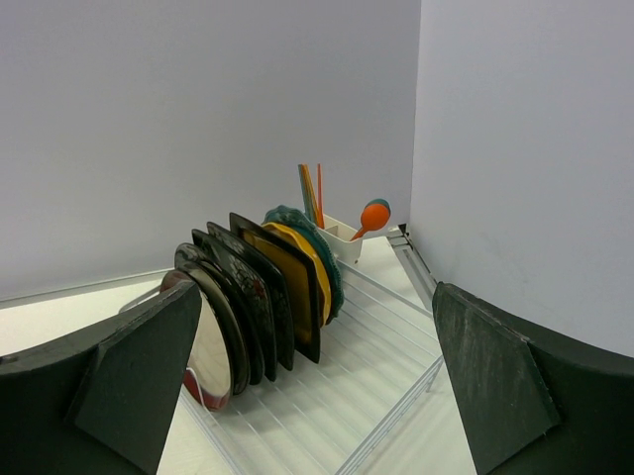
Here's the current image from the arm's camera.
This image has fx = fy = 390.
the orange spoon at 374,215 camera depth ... 0.577 m
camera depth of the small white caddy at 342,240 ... 0.604 m
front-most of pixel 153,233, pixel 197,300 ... pixel 197,300
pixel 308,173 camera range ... 0.678 m
